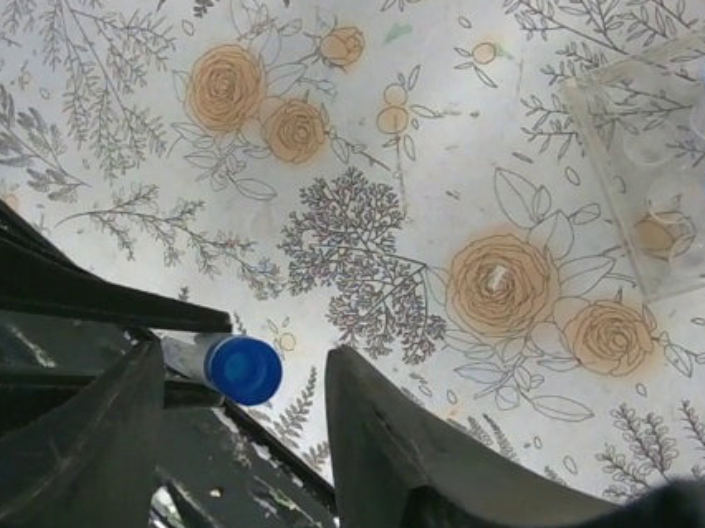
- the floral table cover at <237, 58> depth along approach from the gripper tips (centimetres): 19.5
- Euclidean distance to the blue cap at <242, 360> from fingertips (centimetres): 1.3
